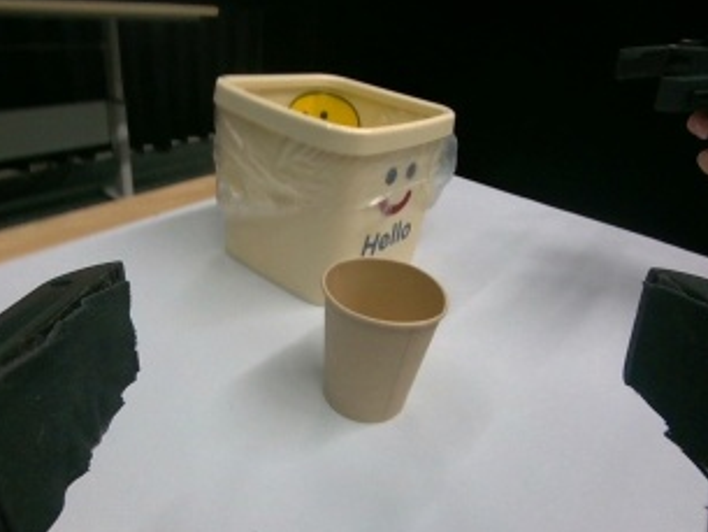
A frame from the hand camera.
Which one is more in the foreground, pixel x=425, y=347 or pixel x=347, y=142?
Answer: pixel x=425, y=347
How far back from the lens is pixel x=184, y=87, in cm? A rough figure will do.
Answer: 248 centimeters
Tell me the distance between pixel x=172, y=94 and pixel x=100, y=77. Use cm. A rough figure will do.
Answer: 46 centimeters
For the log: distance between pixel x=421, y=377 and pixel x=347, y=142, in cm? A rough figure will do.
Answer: 17 centimeters
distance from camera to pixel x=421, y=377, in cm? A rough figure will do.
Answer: 35 centimeters
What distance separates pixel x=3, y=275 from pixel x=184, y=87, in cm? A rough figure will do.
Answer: 234 centimeters
